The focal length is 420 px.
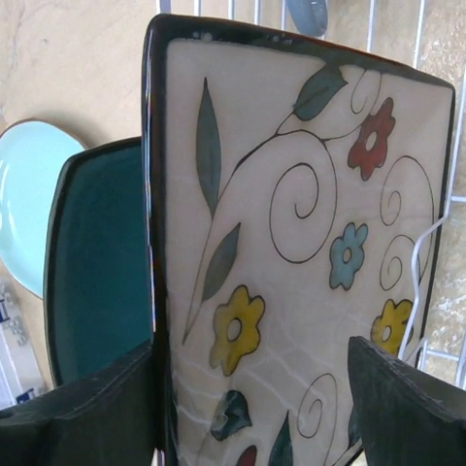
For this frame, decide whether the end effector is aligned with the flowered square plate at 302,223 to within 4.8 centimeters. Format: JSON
{"value": true}
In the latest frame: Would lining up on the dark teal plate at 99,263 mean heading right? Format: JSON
{"value": false}
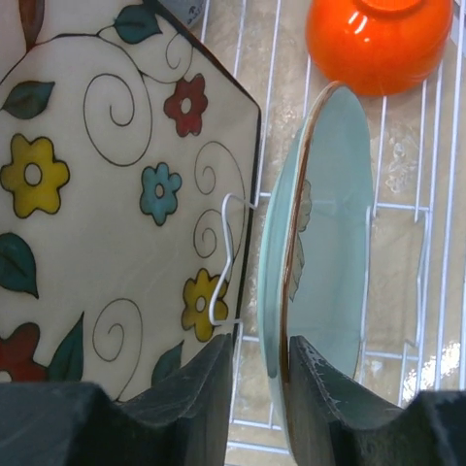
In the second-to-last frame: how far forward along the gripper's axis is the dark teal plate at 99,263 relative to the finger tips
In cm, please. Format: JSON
{"value_cm": 5.8}
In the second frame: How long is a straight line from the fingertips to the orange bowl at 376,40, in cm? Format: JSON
{"value_cm": 23.4}
